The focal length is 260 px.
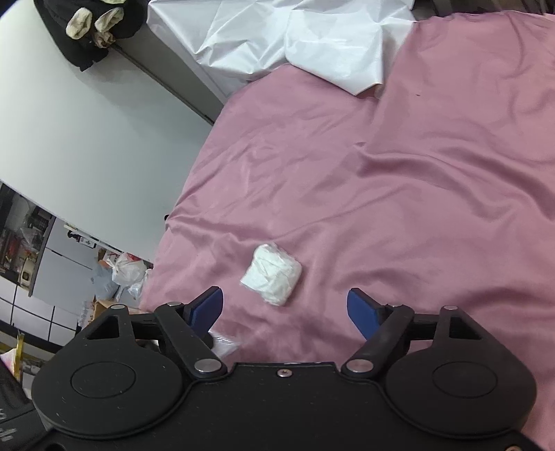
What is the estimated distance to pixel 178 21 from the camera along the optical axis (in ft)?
1.412

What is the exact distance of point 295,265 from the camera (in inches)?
8.07

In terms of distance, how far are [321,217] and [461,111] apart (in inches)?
6.49

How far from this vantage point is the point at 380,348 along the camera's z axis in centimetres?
6.4

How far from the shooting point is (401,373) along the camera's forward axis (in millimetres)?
50

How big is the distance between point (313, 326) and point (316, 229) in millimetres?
82

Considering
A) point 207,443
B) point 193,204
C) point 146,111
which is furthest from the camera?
point 146,111

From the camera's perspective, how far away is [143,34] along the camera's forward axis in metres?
0.860

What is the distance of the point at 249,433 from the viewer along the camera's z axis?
3.6cm

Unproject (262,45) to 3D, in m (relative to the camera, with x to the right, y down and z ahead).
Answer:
(-0.047, -0.385, 0.445)

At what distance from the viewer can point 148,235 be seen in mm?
1270

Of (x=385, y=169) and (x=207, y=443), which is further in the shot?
(x=385, y=169)

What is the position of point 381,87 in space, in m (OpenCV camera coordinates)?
(0.105, -0.152, 0.235)

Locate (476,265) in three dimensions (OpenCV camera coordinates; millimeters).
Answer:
(117, 23, 125)

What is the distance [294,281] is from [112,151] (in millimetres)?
1320

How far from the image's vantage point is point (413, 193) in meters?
0.177

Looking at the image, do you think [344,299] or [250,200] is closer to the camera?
[344,299]

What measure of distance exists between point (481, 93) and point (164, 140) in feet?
4.824

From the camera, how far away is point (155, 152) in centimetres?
126.6

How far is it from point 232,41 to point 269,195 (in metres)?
0.411

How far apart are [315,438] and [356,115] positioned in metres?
0.282

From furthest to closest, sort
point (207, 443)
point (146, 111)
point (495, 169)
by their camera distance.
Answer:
point (146, 111) → point (495, 169) → point (207, 443)

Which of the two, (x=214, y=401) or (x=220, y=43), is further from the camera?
(x=220, y=43)
